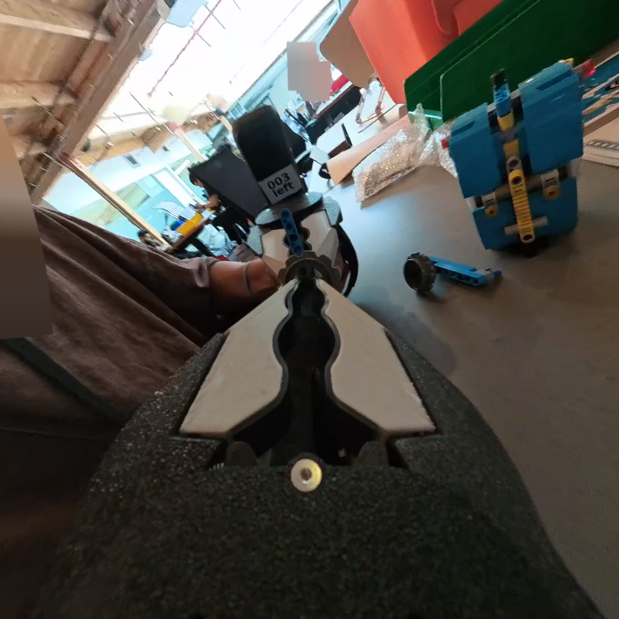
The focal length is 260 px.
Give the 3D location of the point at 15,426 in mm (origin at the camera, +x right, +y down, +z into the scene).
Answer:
(-214, 85, 189)

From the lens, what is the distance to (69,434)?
212 millimetres

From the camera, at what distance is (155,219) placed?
15.772ft

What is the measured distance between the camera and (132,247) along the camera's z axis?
363mm

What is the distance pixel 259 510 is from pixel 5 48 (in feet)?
17.791

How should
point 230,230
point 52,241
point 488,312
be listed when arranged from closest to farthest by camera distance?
point 488,312 < point 52,241 < point 230,230

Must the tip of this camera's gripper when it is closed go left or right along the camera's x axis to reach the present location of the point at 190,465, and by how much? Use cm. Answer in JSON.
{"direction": "left", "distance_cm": 2.5}

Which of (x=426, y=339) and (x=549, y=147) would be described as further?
(x=426, y=339)

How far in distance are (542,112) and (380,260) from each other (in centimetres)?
20.3

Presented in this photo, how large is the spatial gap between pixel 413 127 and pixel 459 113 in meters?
0.088

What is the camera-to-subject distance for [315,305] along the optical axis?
0.433 feet

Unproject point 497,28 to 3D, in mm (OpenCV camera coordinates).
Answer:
(346, -517, 478)

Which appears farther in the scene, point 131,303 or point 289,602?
point 131,303

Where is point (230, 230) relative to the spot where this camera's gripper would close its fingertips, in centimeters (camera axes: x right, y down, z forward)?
(-110.9, -110.4, 350.4)

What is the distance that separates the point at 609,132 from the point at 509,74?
0.696 feet

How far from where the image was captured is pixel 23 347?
0.698ft

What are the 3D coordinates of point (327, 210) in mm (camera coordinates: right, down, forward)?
(17, -90, 236)

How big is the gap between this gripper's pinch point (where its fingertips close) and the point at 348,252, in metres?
0.143

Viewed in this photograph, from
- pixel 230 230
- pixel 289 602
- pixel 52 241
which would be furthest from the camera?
pixel 230 230

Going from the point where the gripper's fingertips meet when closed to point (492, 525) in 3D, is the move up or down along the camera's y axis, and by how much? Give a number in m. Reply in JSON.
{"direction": "down", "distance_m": 0.055}

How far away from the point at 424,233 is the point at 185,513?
352 millimetres

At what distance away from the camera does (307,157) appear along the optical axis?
138.4 centimetres

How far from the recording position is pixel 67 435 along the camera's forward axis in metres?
0.211

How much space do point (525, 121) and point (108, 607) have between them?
25.6 centimetres

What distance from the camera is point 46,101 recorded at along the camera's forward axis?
11.972 feet

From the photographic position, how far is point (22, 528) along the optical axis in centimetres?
17.5
